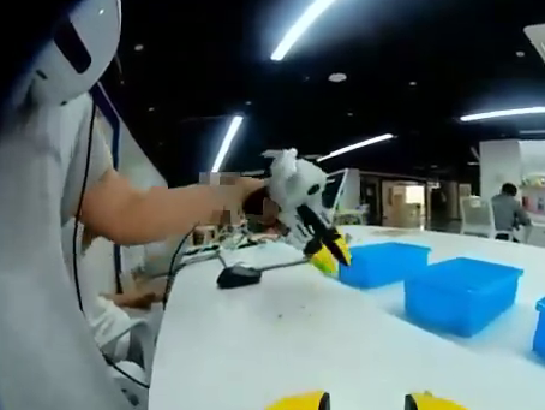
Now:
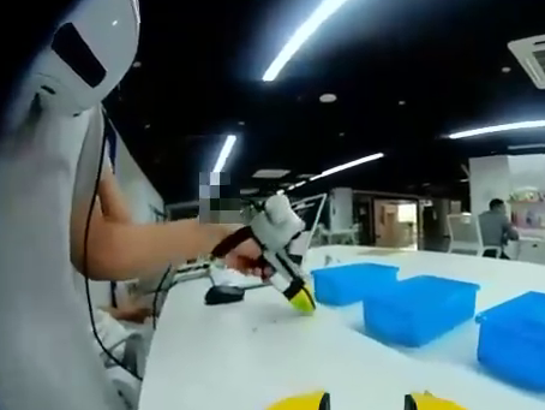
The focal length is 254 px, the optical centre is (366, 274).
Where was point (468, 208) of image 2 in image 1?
[478, 192]
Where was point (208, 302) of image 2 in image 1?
[220, 285]
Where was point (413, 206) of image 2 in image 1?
[421, 188]
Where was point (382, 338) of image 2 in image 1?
[423, 324]
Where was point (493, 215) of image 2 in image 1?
[505, 200]
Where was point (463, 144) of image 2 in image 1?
[474, 128]
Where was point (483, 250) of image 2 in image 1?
[494, 234]
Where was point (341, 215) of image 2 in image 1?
[348, 196]
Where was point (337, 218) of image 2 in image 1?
[345, 198]
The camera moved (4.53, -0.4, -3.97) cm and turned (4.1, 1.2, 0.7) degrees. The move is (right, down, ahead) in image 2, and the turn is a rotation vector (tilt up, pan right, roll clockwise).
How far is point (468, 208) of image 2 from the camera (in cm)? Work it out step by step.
Match in image 1: (478, 192)
Lens distortion: too large to triangulate
Depth ~ 459.8 cm
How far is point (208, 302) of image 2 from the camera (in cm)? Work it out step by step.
Match in image 1: (220, 285)
Lens distortion: too large to triangulate
Depth ~ 48.4 cm
